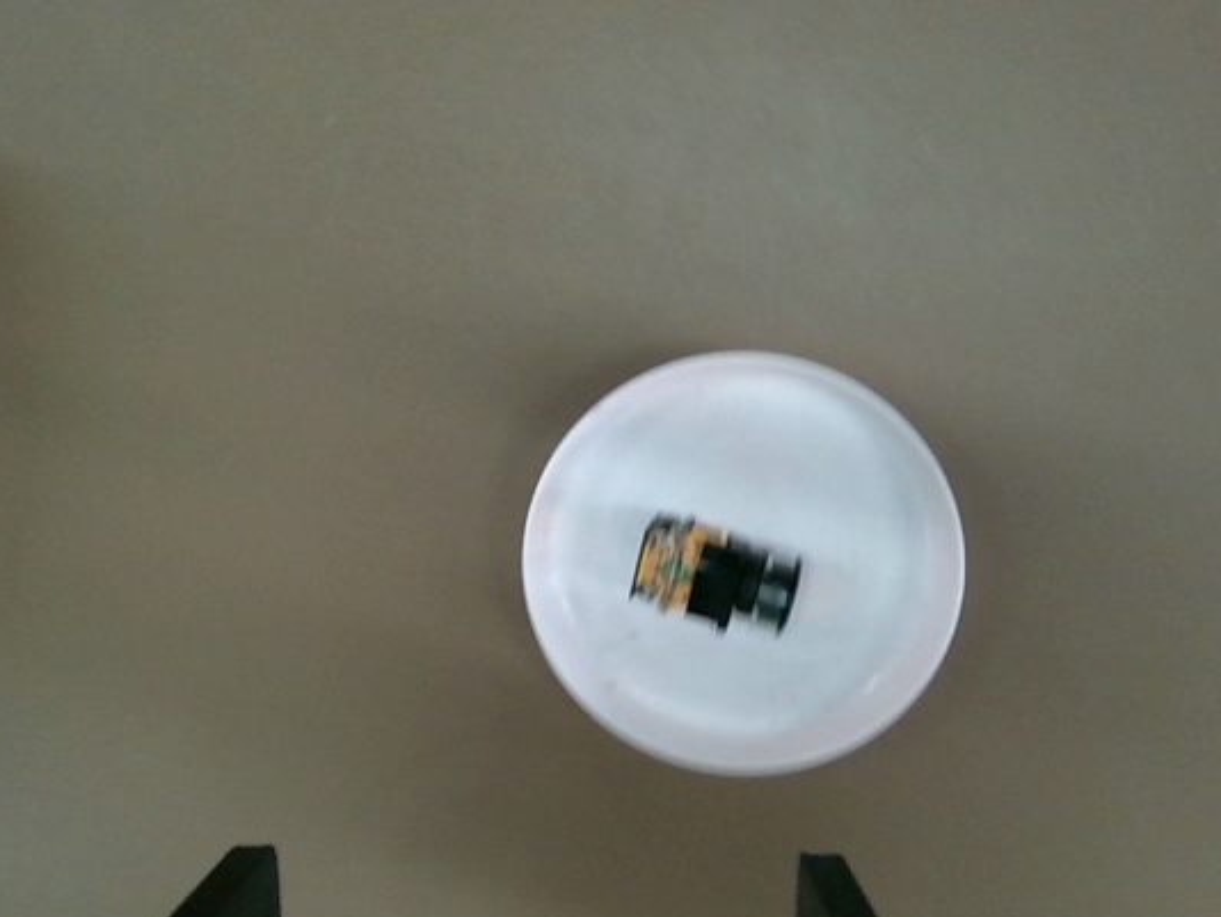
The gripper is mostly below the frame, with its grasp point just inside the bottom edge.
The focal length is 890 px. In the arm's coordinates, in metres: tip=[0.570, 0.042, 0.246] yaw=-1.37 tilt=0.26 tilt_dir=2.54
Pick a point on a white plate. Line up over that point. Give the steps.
White plate: pixel (760, 444)
Where the gripper would land: (669, 548)
Error right in the image ≈ 0.035 m
Error up in the image ≈ 0.041 m
Image right, in the arm's axes = (cos(yaw), sin(yaw)) = (cos(-1.37), sin(-1.37)) = (0.199, -0.980)
Image up, in the arm's axes = (-sin(yaw), cos(yaw)) = (0.980, 0.199)
Move = error right × image right + error up × image up = 0.035 × (0.199, -0.980) + 0.041 × (0.980, 0.199) = (0.047, -0.026) m
Goal = tip + move = (0.570, 0.042) + (0.047, -0.026) = (0.617, 0.016) m
Distance to move = √(0.047² + (-0.026)²) = 0.054 m
Lined up before moving (within 0.02 m)? 0.054 ≥ 0.02, so no
